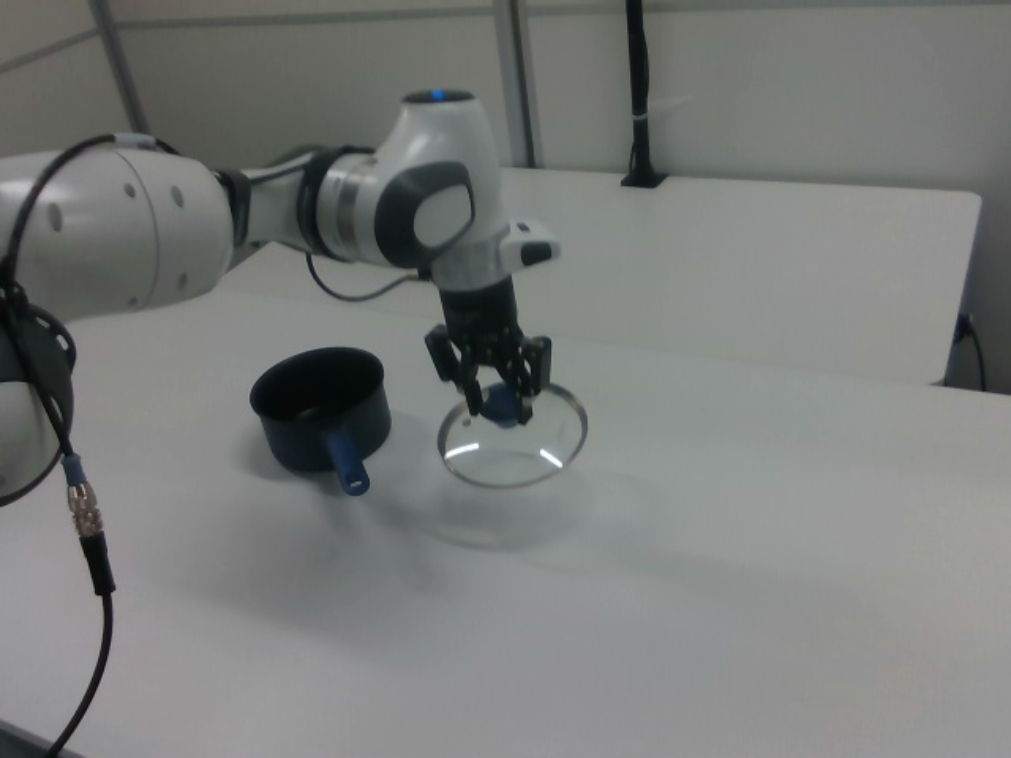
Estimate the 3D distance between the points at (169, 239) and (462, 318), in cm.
36.8
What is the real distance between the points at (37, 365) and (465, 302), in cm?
45.8
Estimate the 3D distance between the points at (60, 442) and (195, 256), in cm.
15.4
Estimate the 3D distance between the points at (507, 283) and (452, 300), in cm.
5.7
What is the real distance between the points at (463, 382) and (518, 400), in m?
0.066
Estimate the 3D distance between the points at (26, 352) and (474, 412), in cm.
56.9
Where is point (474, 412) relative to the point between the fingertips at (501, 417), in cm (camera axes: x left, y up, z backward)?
2.9, 0.5, -0.3
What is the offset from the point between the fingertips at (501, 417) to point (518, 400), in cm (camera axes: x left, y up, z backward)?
-1.8, 2.0, 4.2
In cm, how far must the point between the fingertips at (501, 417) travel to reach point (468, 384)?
5.3
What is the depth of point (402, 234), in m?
0.798
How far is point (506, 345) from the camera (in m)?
0.967
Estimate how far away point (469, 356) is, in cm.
98.8
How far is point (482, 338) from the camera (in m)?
0.978
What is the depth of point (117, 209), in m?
0.593
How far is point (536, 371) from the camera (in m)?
0.966
